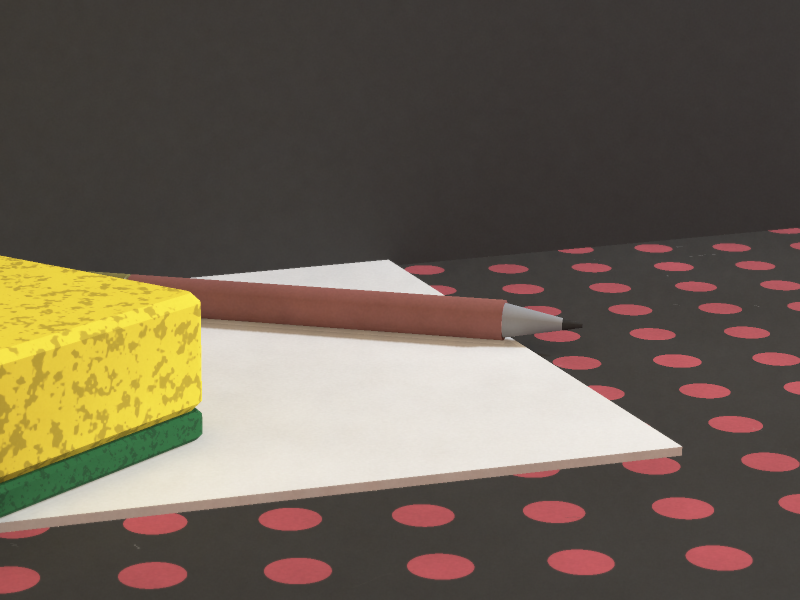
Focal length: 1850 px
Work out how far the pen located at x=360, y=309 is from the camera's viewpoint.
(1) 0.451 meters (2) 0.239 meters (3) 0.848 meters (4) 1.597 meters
(1) 0.451 meters
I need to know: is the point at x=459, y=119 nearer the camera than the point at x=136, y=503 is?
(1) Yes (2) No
(2) No
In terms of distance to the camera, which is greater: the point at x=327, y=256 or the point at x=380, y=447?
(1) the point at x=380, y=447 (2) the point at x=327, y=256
(2) the point at x=327, y=256
